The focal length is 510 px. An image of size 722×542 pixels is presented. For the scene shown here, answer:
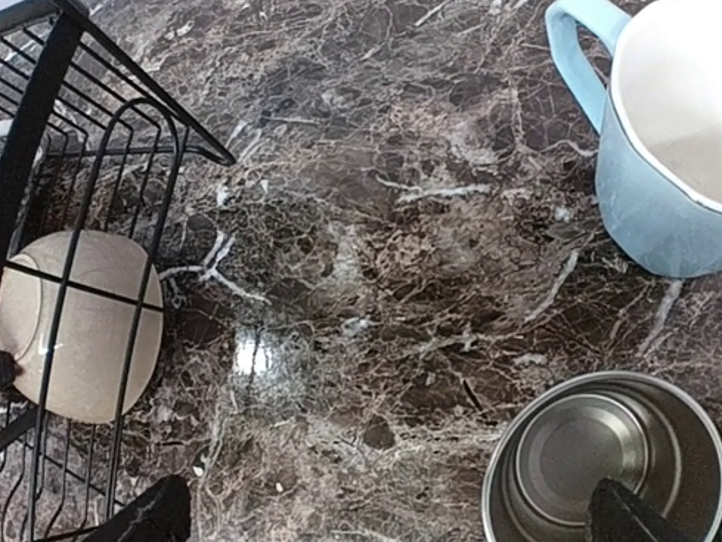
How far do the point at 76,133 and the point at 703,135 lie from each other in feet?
1.45

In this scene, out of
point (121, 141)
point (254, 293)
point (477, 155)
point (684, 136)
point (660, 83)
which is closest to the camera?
point (660, 83)

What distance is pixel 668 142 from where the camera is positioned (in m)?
0.20

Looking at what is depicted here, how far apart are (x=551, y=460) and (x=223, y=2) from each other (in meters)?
0.38

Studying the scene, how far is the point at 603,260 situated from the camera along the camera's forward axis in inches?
8.72

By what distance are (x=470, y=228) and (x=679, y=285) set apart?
0.11 m

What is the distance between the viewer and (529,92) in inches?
9.95

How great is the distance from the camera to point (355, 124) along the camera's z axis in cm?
28.2

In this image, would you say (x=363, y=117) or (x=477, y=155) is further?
(x=363, y=117)

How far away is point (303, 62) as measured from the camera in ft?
1.00

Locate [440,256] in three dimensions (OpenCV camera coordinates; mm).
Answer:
(39, -7, 249)

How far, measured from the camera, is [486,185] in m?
0.25

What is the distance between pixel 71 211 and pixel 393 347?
275 mm

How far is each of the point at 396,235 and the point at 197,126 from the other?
0.12 metres

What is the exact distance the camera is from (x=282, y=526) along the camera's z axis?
24.2 centimetres

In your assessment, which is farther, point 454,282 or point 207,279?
point 207,279

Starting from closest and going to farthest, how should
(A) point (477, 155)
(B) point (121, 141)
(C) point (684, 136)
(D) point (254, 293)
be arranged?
(C) point (684, 136), (A) point (477, 155), (D) point (254, 293), (B) point (121, 141)

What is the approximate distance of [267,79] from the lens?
1.025 ft

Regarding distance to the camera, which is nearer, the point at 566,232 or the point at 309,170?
the point at 566,232

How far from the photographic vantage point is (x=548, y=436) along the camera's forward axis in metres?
0.21

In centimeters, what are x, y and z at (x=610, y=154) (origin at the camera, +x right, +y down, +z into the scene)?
(8.1, -3.8, 14.9)

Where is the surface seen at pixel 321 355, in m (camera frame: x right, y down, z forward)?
(-0.021, 0.043, 0.257)

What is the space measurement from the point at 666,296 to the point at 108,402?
0.28 m
